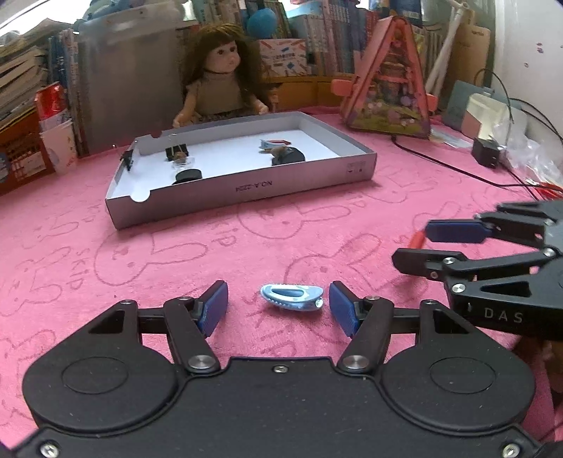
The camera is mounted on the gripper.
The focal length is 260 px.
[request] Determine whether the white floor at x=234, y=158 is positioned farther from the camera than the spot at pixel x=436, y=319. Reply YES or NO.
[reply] YES.
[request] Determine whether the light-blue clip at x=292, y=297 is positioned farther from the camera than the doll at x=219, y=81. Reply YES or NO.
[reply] NO.
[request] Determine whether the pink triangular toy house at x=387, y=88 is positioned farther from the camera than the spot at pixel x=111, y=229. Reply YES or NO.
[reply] YES.
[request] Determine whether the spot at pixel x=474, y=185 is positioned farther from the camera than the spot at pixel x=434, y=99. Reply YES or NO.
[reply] NO.
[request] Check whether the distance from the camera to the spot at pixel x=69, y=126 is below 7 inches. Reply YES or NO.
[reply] NO.
